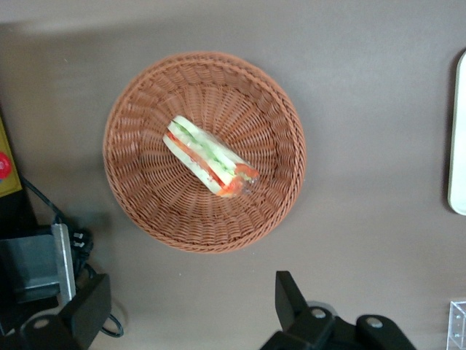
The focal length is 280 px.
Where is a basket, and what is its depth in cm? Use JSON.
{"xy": [139, 197], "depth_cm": 45.1}
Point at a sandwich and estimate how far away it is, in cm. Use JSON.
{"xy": [207, 156], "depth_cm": 36.2}
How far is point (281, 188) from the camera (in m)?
0.44
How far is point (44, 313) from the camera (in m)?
0.52
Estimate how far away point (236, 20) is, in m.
0.41
